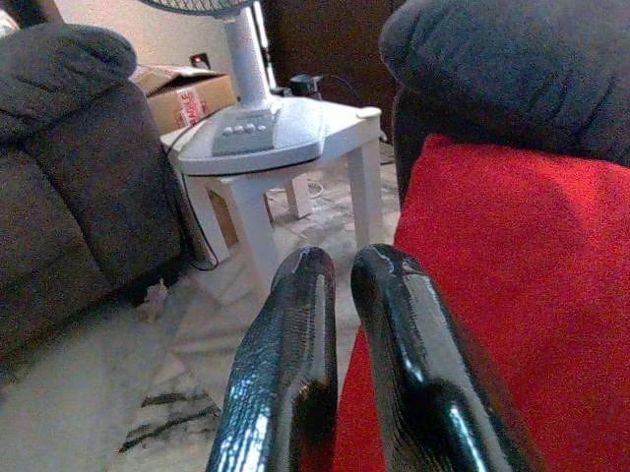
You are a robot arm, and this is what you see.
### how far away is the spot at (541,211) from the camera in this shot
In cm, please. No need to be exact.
about 26 cm

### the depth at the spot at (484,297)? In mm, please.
about 270 mm

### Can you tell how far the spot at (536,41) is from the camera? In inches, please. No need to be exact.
about 12 in

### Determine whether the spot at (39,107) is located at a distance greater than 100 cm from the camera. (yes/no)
no

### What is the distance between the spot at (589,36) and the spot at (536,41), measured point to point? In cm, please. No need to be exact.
about 3 cm

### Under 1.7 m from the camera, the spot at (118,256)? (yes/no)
yes

